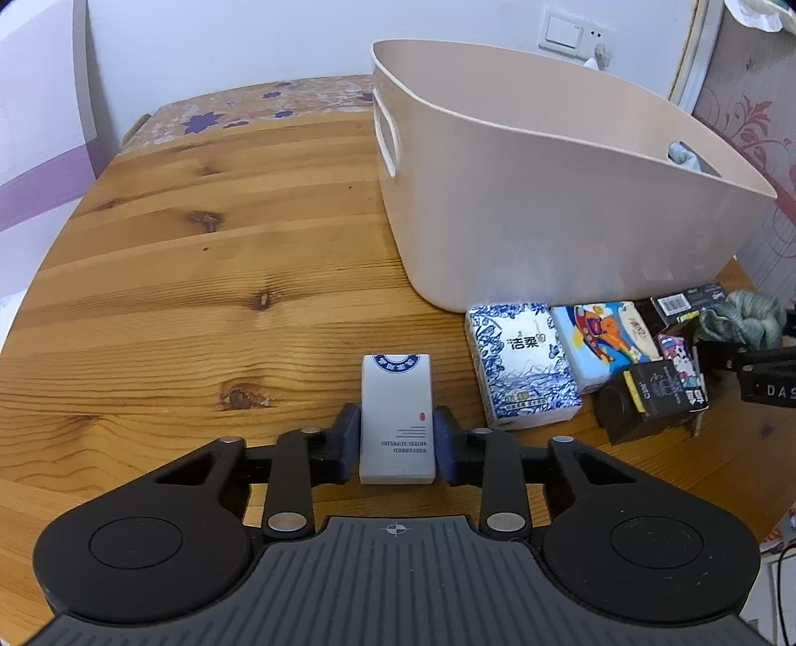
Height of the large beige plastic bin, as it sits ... 0.120m
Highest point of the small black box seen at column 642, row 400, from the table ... 0.032m
